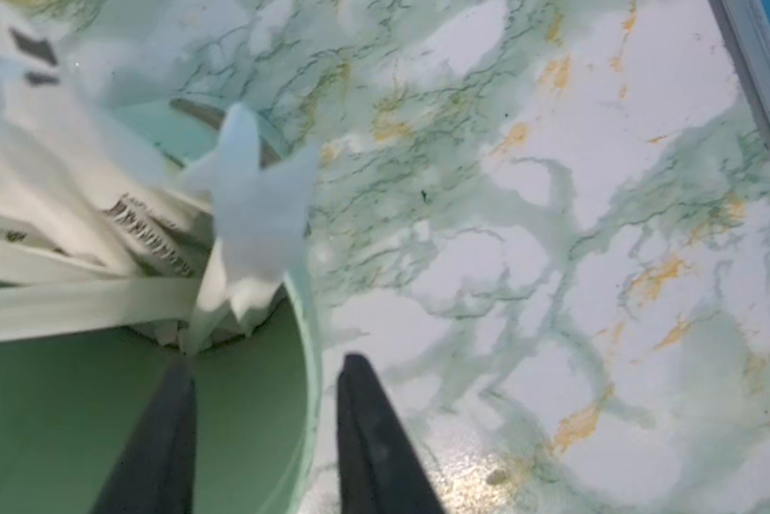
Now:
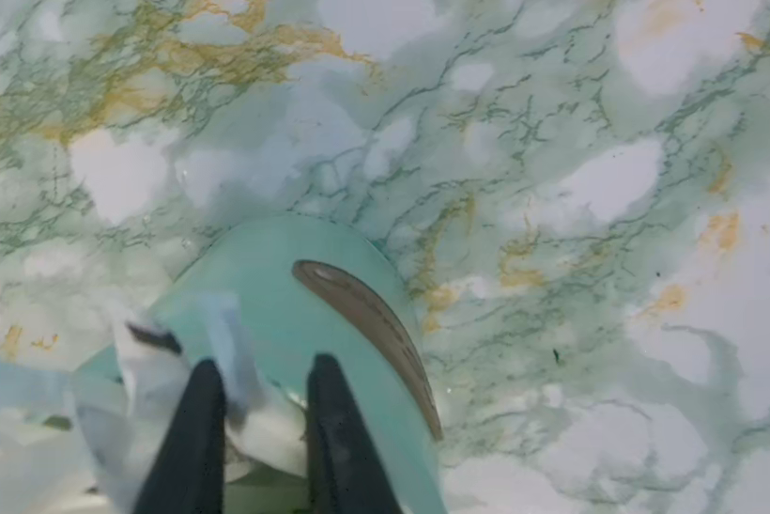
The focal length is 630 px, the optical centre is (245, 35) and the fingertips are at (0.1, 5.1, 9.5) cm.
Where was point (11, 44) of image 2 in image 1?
out of view
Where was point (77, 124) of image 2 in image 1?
out of view
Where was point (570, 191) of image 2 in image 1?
[431, 49]
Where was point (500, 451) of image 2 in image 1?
[378, 286]
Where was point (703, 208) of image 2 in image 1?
[541, 54]
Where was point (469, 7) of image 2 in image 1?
out of view
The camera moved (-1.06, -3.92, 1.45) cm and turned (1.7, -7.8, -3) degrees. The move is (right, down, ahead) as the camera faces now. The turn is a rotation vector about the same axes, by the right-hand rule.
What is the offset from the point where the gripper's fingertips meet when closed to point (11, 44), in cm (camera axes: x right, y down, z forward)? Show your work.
Same point in image 1: out of view, so can't triangulate
Depth: about 30.1 cm
Right of the camera = (x - centre x) * depth / focal length = (11 - 245) * 30.1 / 630 = -11.2 cm
Down from the camera = (y - centre y) * depth / focal length = (44 - 35) * 30.1 / 630 = 0.4 cm
From the fingertips = (right, down, depth) - fingertips = (-11.2, 0.4, 30.1) - (0.1, 5.1, 9.5) = (-11.3, -4.7, 20.6) cm
Would closing now pinch that exact spot? no
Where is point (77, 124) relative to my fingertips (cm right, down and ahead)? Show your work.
Same point in image 1: out of view, so can't triangulate
Depth: about 29.1 cm
Right of the camera: about -7.8 cm
Down from the camera: about 3.8 cm
From the fingertips = (right, down, depth) - fingertips = (-7.8, 3.8, 29.1) - (0.1, 5.1, 9.5) = (-7.9, -1.3, 19.6) cm
Would closing now pinch that exact spot? no
